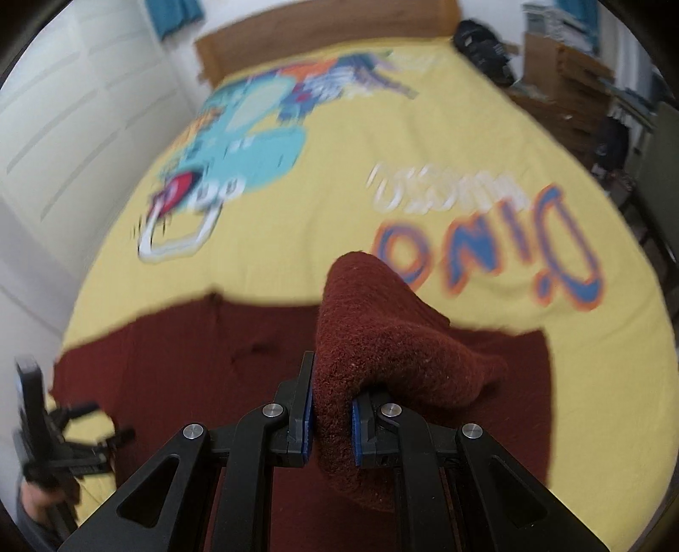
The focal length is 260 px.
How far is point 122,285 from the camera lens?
0.428m

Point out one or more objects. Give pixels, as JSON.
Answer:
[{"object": "wooden headboard", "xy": [323, 47]}]

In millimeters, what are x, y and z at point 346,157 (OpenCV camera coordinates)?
(22, -257, 467)

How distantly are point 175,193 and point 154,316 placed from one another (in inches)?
15.87

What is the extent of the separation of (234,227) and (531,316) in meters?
0.458

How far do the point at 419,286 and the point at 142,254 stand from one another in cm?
55.1

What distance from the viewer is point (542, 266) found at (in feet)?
0.858

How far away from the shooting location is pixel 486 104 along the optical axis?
0.568 metres

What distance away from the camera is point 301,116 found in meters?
0.658

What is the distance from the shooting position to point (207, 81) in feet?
3.828

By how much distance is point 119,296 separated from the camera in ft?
1.354

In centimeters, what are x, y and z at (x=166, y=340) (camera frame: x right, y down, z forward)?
(-23.4, 7.1, 30.6)

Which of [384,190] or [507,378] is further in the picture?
[384,190]

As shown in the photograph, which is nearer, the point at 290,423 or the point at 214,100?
the point at 290,423

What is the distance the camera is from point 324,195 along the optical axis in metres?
0.413

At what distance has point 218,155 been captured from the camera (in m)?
0.626

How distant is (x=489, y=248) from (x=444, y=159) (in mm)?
228

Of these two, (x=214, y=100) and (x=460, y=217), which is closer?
(x=460, y=217)
